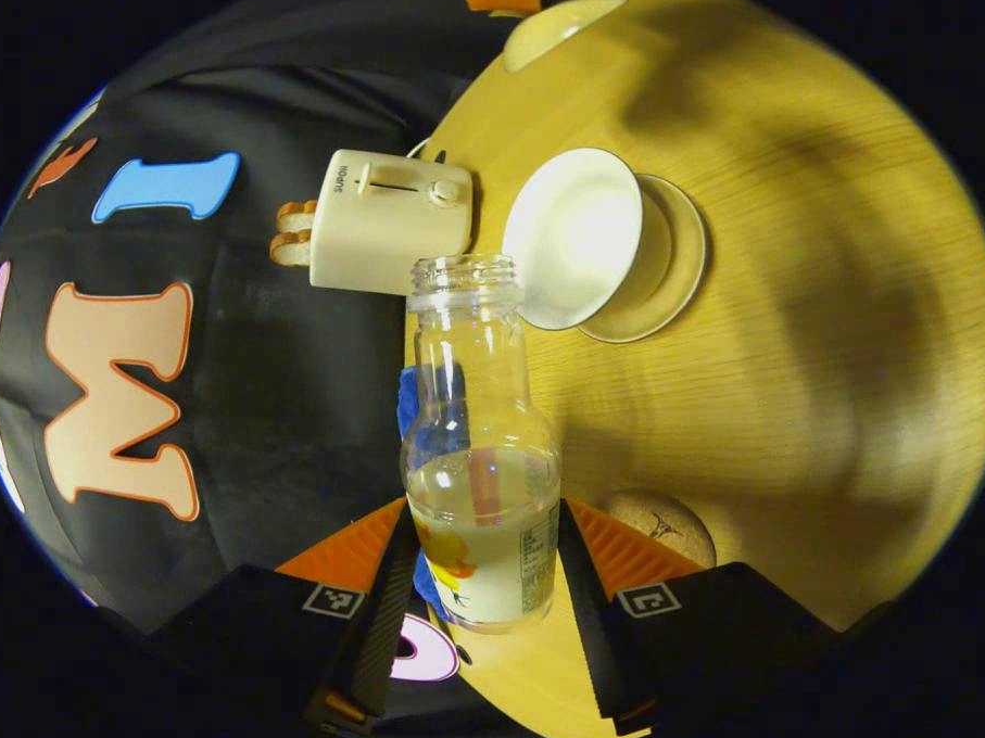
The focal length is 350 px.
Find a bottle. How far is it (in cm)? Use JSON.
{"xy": [482, 457], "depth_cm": 9.6}
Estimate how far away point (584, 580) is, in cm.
7.7
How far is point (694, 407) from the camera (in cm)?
12.9
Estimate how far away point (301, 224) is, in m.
0.308
